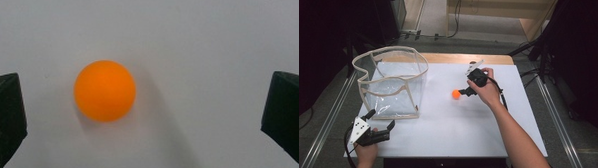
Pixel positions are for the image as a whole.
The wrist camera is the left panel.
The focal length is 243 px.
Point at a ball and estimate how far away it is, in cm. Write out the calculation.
Location: (106, 89)
Opposite edges: (74, 91), (136, 91)
Span in the image = 136 − 74 = 62 px
Physical span ≈ 3.9 cm
Distance from the camera = focal length × physical span ÷ span in the image = 243 × 3.9 ÷ 62 = 15.3 cm
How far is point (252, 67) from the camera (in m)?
0.19
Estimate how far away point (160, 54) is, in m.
0.19
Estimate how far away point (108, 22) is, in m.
0.20
